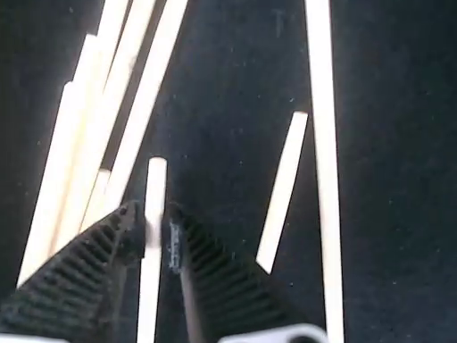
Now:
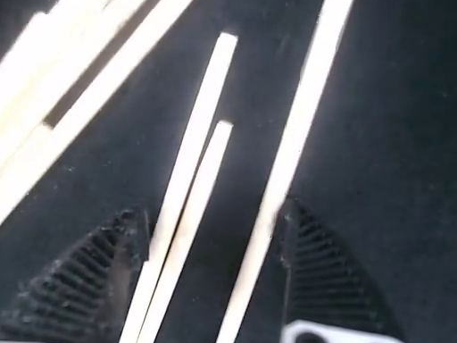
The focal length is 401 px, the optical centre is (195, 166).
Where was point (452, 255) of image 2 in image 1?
out of view
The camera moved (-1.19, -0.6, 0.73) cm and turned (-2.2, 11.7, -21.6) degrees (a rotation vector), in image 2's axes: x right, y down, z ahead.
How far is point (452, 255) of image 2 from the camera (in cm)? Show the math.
Match in image 1: out of view, so can't triangulate
Depth ≈ 13.4 cm
